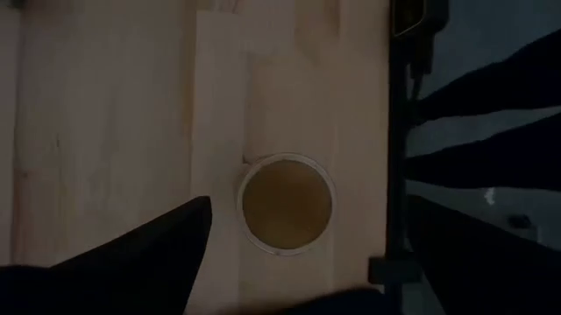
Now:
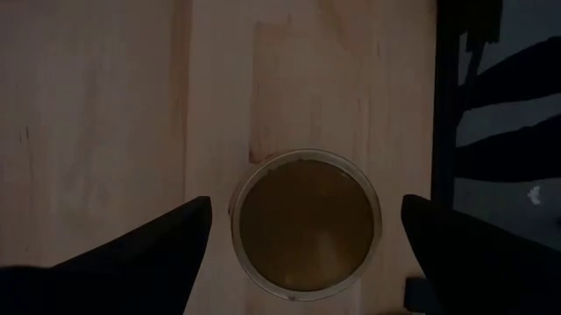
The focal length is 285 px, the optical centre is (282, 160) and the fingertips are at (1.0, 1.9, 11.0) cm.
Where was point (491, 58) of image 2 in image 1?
[429, 85]
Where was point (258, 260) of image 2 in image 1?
[254, 227]
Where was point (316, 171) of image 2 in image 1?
[294, 168]
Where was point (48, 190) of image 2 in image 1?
[73, 189]
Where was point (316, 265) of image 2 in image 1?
[292, 232]
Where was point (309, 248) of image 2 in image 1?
[288, 220]
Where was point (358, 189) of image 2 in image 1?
[321, 180]
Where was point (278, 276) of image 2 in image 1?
[267, 238]
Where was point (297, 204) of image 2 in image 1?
[281, 190]
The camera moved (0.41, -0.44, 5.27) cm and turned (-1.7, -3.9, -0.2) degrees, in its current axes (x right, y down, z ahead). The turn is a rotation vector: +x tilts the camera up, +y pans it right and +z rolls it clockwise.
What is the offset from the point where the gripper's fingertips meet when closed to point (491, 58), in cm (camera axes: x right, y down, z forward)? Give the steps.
In image 1: (429, 85)
Lens distortion: small
With the camera's turn undone = (429, 85) rotated by (1.7, 3.9, 0.2) degrees = (456, 73)
Disparity in x = 456 - 491 = -35 px
Pixels from centre = 456 - 282 = 174 px
Depth = (focal length * move right - pixels from centre * move ahead) / disparity = (285 * 0.41 - 174 * 5.27) / (-35) = (116.85 - 916.98) / (-35) = -800.13 / (-35) = 22.9 cm
Right of the camera ~ 17.0 cm
Down from the camera ~ -8.4 cm
From the fingertips = (right, down, depth) - fingertips = (17.0, -8.4, 22.9) - (1.0, 1.9, 11.0) = (16.0, -10.3, 11.9) cm
Between the fingers? no
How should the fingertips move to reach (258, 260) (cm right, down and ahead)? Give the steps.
In image 1: (254, 227)
Lens distortion: small
With the camera's turn undone = (254, 227) rotated by (1.7, 3.9, 0.2) degrees = (273, 218)
Disparity in y = 218 - 260 = -42 px
Pixels from centre = 218 - 160 = 58 px
Depth = (focal length * move down - pixels from centre * move ahead) / disparity = (285 * (-0.44) - 58 * 5.27) / (-42) = (-125.4 - 305.66) / (-42) = -431.06 / (-42) = 10.3 cm
Right of the camera = (x - centre x) * depth / focal length = (258 - 282) * 10.3 / 285 = -0.9 cm
Down from the camera = (y - centre y) * depth / focal length = (260 - 160) * 10.3 / 285 = 3.6 cm
From the fingertips = (right, down, depth) - fingertips = (-0.9, 3.6, 10.3) - (1.0, 1.9, 11.0) = (-1.9, 1.7, -0.7) cm
Between the fingers? maybe
